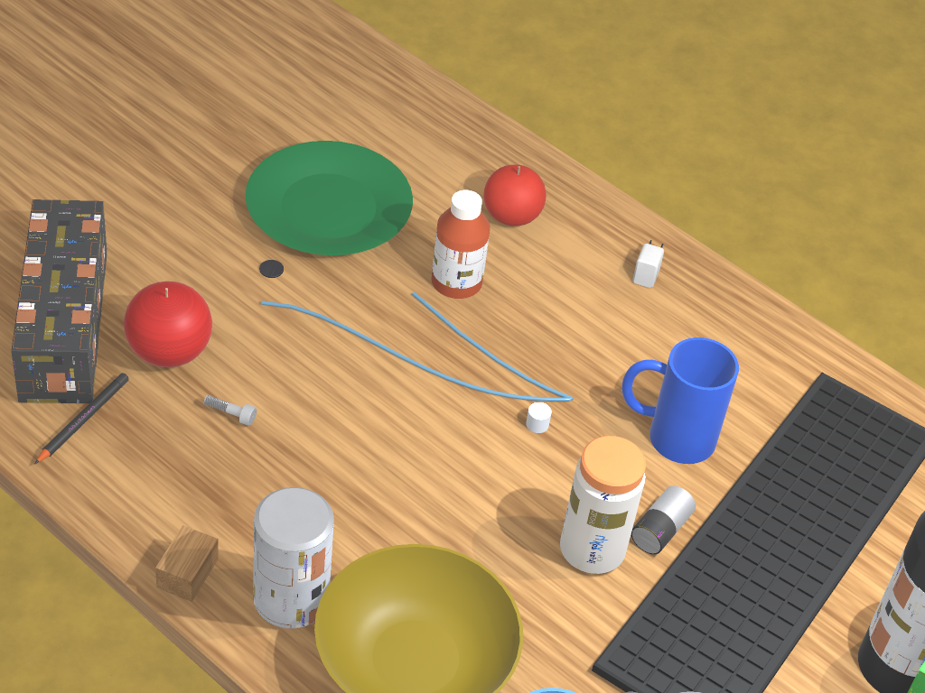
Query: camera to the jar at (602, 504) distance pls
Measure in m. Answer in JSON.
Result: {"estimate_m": 1.57}
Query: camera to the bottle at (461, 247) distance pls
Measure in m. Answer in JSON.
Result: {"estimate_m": 1.81}
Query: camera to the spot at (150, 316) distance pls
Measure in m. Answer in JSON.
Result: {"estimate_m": 1.71}
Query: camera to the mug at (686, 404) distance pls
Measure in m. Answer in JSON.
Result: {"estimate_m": 1.68}
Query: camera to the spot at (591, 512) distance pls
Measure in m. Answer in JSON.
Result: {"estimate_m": 1.58}
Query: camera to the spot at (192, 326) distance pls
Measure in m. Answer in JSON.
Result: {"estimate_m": 1.72}
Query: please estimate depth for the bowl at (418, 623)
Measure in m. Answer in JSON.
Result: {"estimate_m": 1.59}
